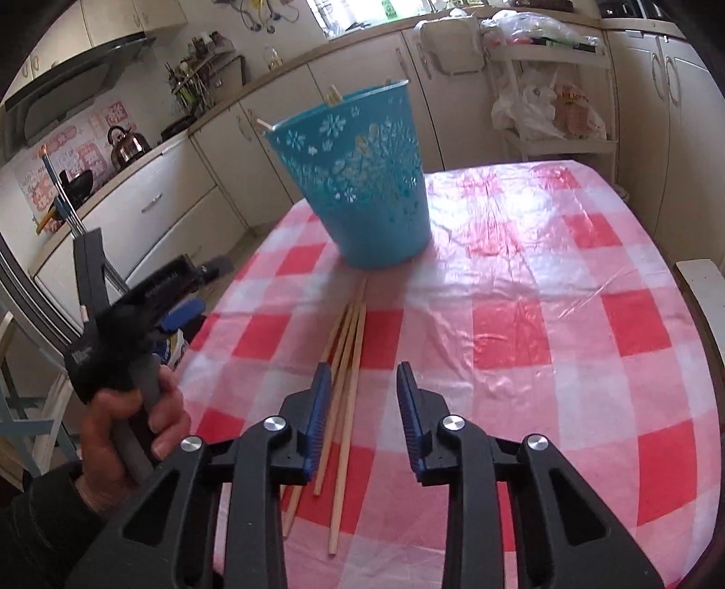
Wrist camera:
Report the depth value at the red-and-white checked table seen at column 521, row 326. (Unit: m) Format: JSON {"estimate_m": 0.174}
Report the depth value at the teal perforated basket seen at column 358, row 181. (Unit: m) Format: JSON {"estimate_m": 0.197}
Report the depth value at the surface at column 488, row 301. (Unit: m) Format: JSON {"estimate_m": 0.200}
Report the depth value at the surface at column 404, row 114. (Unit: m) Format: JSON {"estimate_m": 0.177}
